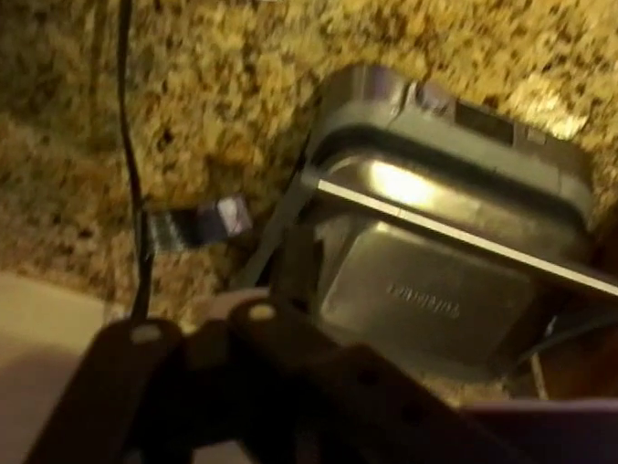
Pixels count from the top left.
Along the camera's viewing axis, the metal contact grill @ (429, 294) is 63.8 cm out.
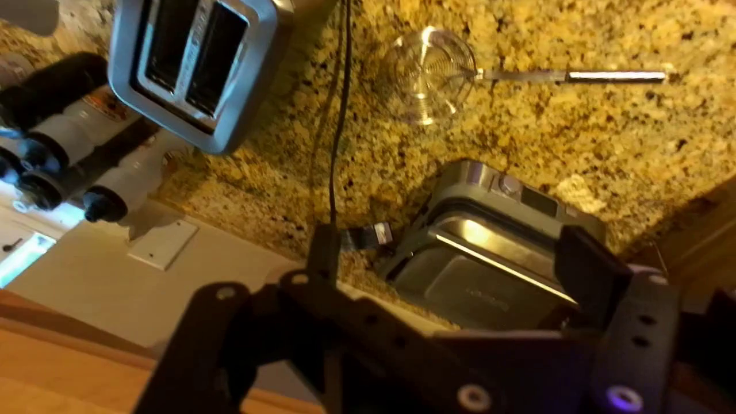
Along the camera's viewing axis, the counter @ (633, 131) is 61.8 cm out.
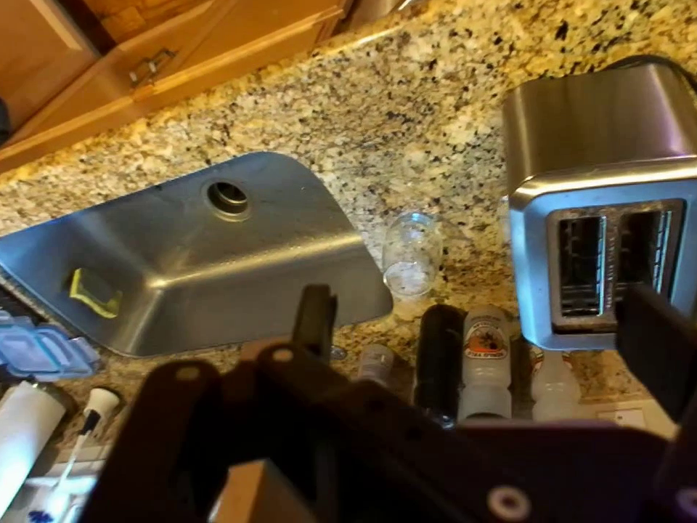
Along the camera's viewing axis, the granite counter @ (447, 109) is 65.5 cm out.
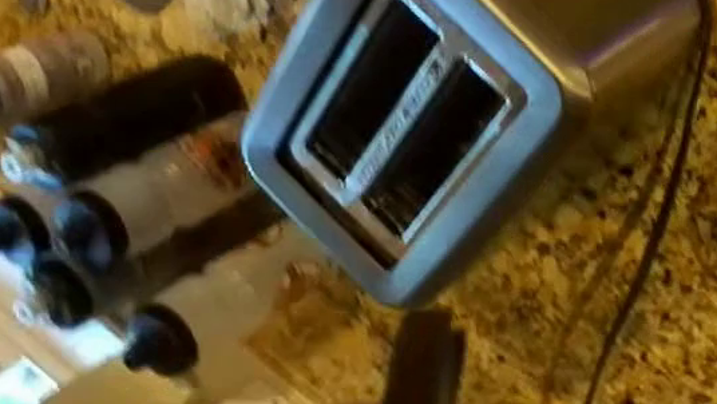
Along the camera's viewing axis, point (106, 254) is 85.6 cm out.
